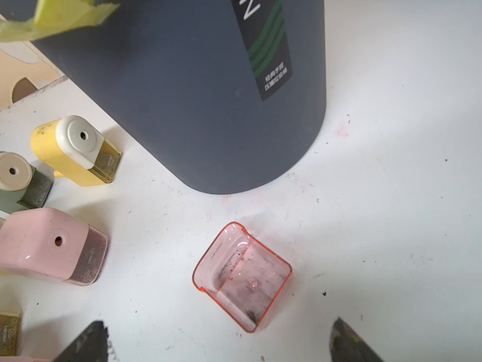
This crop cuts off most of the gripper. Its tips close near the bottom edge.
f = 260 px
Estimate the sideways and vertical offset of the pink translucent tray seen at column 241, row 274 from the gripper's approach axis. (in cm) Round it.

2 centimeters to the right, then 7 centimeters down

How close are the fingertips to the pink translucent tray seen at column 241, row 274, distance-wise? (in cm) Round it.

About 12 centimeters

